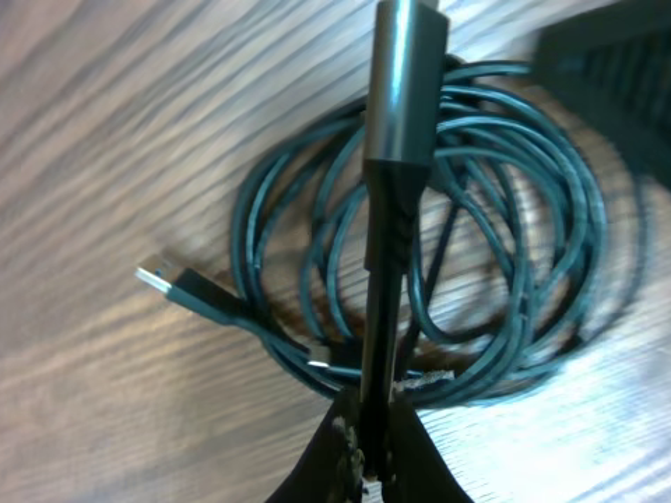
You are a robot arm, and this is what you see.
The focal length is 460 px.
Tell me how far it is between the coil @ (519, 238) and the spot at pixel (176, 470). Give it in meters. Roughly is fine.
0.19 meters

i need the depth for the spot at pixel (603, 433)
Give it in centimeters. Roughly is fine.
20 centimeters

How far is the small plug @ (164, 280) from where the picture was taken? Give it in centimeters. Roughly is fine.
19 centimeters

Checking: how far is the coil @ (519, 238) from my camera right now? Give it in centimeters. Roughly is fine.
17 centimeters

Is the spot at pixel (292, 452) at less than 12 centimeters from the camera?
No

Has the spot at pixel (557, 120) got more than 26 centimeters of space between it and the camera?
No

